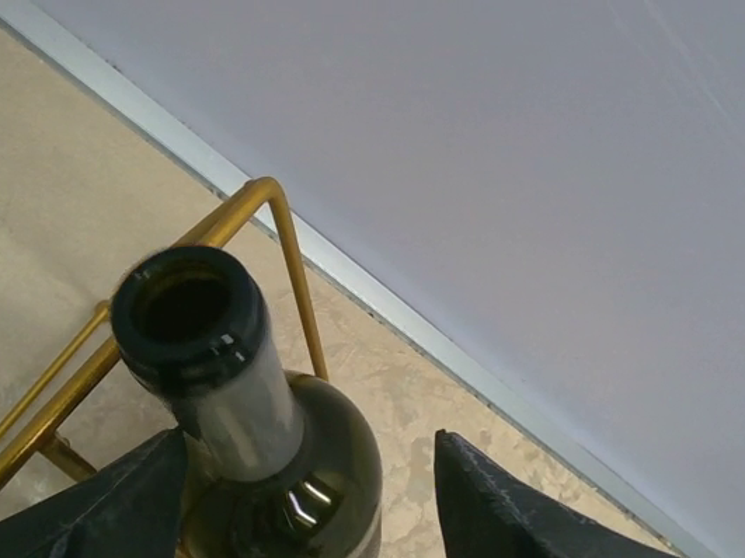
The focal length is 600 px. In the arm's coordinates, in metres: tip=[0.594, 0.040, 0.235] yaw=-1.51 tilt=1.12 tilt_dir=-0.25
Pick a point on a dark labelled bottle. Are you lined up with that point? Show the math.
Dark labelled bottle: pixel (285, 480)
Spot straight below the gripper: (295, 441)
Error right in the image ~ 0.002 m
Error up in the image ~ -0.010 m
Image right, in the arm's axes = (cos(yaw), sin(yaw)) = (cos(-1.51), sin(-1.51)) = (0.061, -0.998)
Image up, in the arm's axes = (-sin(yaw), cos(yaw)) = (0.998, 0.061)
Move = error right * image right + error up * image up = 0.002 * (0.061, -0.998) + (-0.010) * (0.998, 0.061) = (-0.010, -0.003) m
Goal = tip + move = (0.594, 0.040) + (-0.010, -0.003) = (0.584, 0.037) m
Distance to move = sqrt((-0.010)**2 + (-0.003)**2) = 0.010 m
Lined up (within 0.02 m)? 0.010 < 0.02, so yes
